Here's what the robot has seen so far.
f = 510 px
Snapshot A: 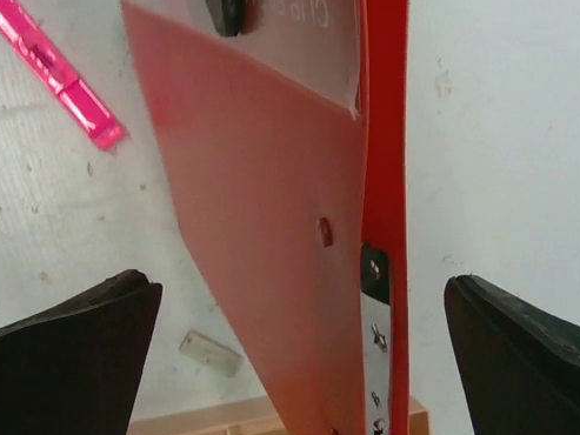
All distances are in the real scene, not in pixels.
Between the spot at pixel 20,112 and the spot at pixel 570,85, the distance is 53.1 cm.
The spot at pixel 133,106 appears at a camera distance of 43.5 cm.
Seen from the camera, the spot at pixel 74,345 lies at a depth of 10.1 cm.
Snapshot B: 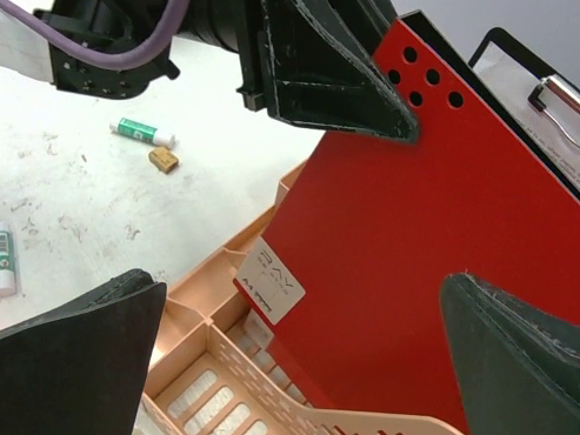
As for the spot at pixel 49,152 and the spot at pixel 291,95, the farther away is the spot at pixel 49,152.
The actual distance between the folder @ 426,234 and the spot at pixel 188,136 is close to 46.1 cm.
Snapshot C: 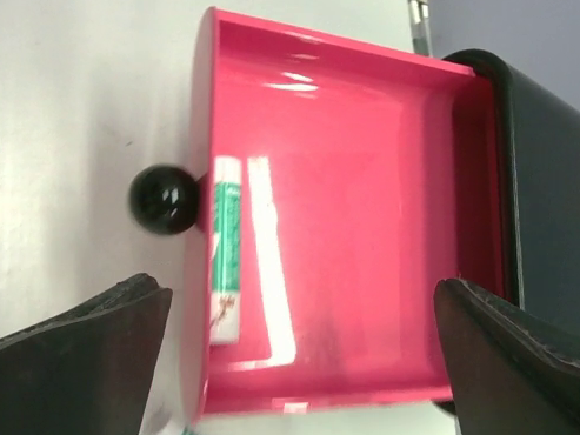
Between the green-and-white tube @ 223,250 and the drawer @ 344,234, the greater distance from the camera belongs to the drawer.
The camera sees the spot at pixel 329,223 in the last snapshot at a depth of 25.4 cm.
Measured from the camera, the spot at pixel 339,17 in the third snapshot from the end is 10.4 cm away.
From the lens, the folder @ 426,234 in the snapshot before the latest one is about 28.1 cm away.
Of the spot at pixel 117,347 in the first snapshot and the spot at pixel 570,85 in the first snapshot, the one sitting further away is the spot at pixel 570,85 in the first snapshot.
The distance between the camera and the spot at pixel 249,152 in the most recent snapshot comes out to 24.0 cm.
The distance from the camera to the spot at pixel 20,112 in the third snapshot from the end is 41.6 cm.
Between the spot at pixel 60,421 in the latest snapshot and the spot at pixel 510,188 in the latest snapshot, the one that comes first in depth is the spot at pixel 60,421 in the latest snapshot.
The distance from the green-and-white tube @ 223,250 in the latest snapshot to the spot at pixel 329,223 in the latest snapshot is 6.1 cm.
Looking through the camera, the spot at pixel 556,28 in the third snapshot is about 44.6 cm away.
